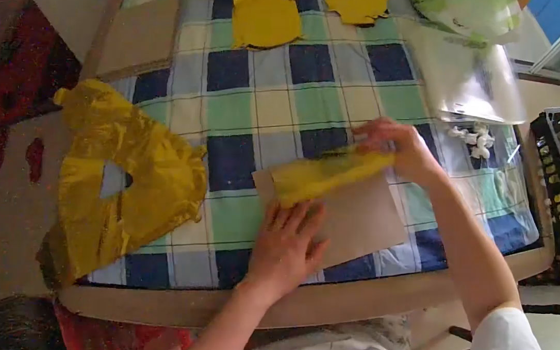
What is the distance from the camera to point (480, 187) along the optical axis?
1.517ft

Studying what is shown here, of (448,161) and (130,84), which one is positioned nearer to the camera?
(448,161)

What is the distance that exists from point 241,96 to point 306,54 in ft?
0.477

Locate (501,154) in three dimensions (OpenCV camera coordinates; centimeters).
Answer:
(41.7, -4.5, 49.2)

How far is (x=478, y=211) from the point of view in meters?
0.450

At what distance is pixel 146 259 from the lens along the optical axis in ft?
1.408

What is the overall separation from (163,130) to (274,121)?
18.4cm

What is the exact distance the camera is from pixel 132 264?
16.74 inches

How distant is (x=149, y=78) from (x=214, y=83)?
130 mm

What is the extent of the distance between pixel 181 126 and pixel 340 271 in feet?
1.102

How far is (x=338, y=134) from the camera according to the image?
49.2cm

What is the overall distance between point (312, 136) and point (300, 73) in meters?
0.123

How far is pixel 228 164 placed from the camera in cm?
47.6

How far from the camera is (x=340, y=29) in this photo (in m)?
0.570

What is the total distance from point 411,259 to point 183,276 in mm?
333

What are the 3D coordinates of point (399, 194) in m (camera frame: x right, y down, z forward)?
(0.182, 0.028, 0.462)

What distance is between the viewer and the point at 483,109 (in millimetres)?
492

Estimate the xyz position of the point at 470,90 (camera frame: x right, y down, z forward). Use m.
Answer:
(0.358, -0.167, 0.508)

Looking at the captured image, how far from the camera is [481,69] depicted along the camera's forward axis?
1.731 ft
